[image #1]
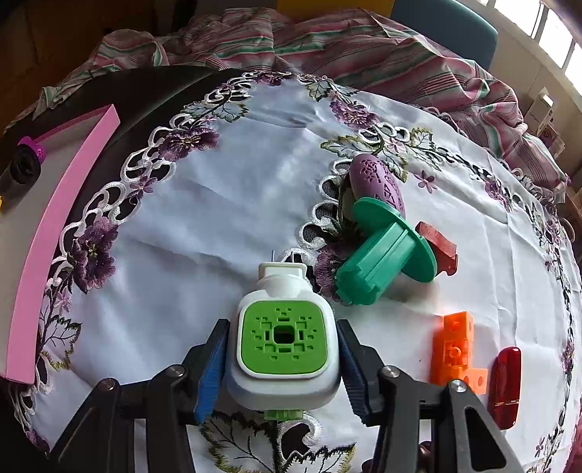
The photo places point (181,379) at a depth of 2.6 inches.
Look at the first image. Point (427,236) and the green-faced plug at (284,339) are 4.8 inches apart.
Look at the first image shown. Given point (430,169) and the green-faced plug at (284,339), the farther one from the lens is point (430,169).
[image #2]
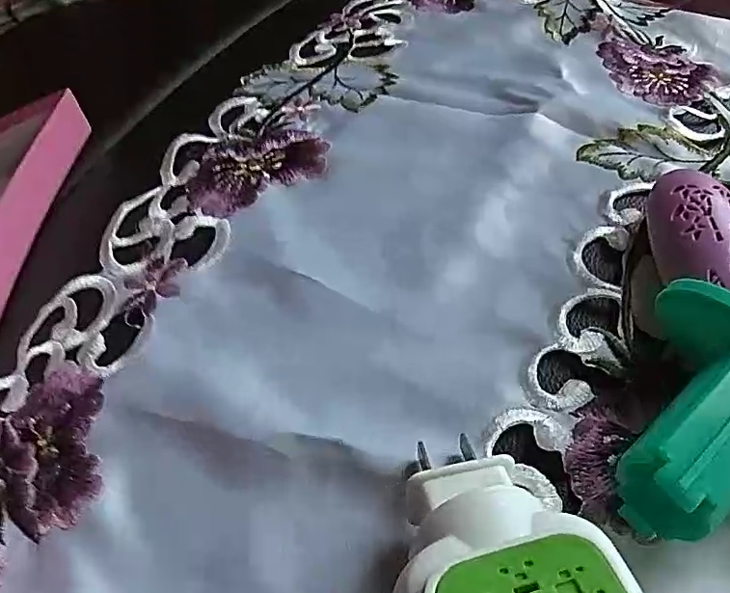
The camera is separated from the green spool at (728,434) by 4.5 inches.
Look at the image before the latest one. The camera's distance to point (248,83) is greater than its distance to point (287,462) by 7.9 inches.
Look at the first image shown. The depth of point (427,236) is 6.0 inches.
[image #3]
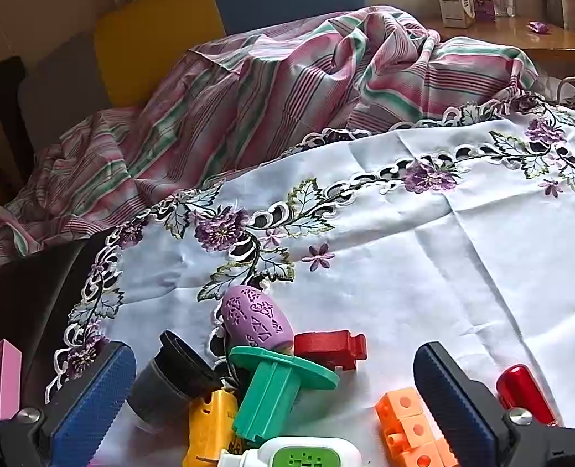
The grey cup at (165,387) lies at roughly 7.8 inches from the camera.
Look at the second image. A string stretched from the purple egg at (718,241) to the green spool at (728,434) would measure 2.9 inches.
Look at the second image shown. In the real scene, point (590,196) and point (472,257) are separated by 2.2 inches, point to point.
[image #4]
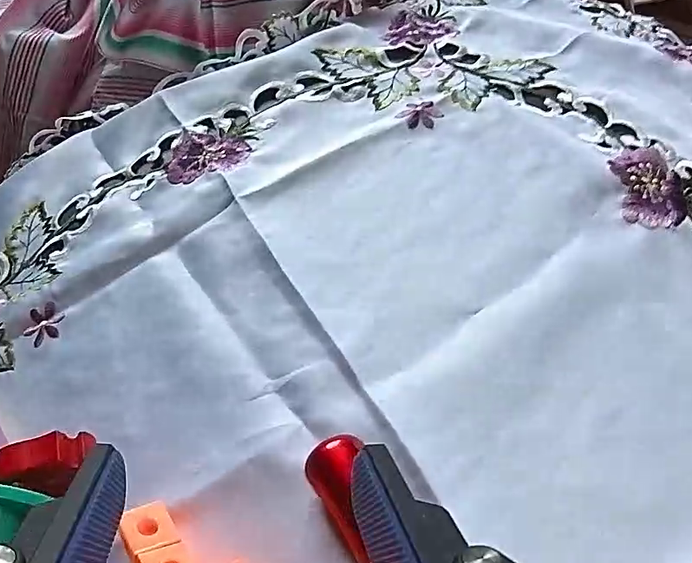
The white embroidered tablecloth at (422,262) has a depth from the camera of 10.2 inches.
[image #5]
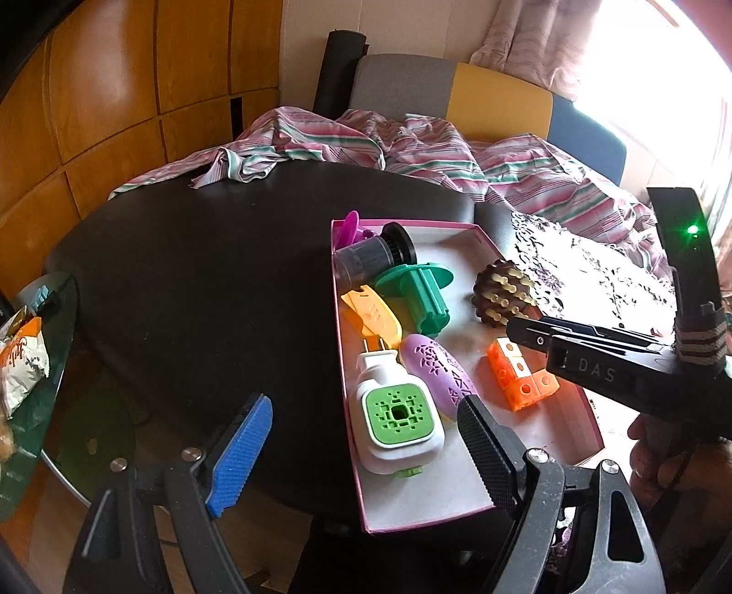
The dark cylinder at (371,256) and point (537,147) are 31.5 inches apart.
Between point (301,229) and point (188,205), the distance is 10.0 inches.
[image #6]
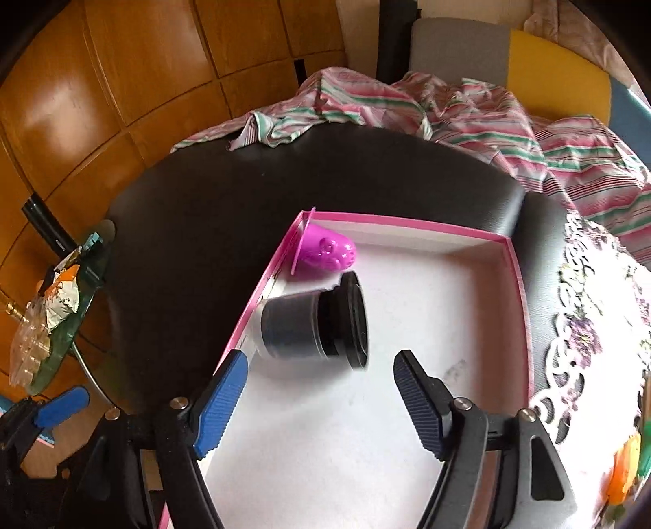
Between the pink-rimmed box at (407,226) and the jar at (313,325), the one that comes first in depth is the jar.
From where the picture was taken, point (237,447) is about 5.4 inches away.
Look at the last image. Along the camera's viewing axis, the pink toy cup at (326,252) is 7.4 inches out.
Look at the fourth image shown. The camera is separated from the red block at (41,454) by 7.4 inches.
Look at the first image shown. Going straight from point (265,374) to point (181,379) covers 1.3 inches.
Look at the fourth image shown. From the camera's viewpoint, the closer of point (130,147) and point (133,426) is point (133,426).
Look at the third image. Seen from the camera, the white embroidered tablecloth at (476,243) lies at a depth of 10.5 inches.
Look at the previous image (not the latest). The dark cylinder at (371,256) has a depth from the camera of 9.6 inches.
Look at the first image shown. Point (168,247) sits 5.9 inches from the camera.
